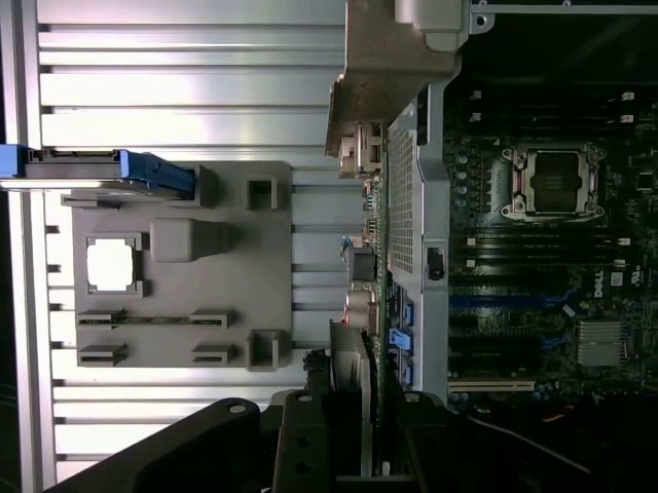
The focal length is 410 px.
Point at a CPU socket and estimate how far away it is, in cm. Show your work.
Pixel: (553, 175)
Opposite edges: (512, 182), (597, 182)
Apparent size = 597 - 512 = 85 px
Actual size ≈ 8.4 cm
Distance from the camera = focal length · actual size / apparent size = 410 · 8.4 / 85 = 40.5 cm
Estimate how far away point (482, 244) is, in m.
0.390
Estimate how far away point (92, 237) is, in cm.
39.0
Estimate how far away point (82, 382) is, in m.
0.420
